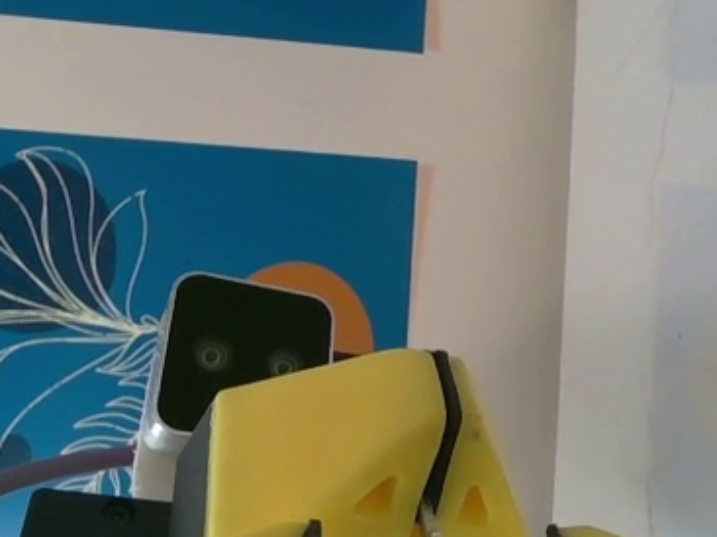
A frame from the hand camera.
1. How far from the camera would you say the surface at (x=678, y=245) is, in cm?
44.5
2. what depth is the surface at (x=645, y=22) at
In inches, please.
20.5
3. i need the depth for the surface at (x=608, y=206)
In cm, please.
57.1
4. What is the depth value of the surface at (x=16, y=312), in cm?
73.1
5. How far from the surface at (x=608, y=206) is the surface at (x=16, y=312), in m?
0.534
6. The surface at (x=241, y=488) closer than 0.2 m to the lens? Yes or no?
Yes.
